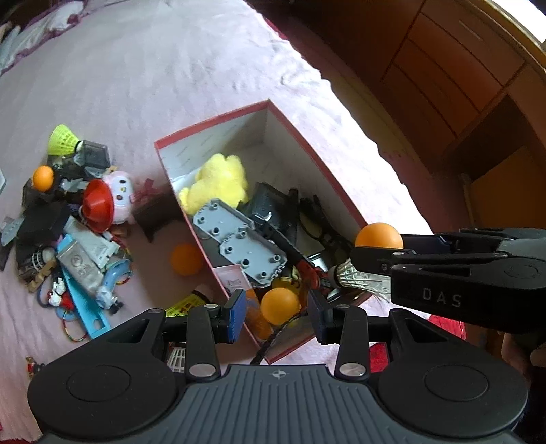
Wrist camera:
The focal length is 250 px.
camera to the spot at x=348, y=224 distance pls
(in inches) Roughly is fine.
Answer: 12
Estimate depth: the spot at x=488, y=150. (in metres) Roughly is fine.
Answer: 0.89
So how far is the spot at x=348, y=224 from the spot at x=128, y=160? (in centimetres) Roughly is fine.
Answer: 36
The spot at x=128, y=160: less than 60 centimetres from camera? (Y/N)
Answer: Y.
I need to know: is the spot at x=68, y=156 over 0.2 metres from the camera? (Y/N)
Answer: Y.
